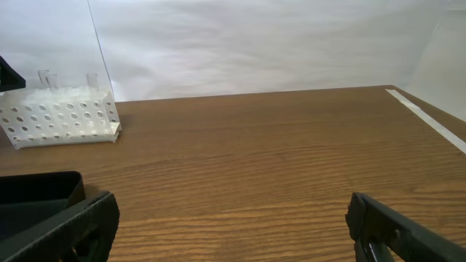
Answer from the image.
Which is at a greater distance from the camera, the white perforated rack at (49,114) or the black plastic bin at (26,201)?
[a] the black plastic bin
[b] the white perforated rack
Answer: b
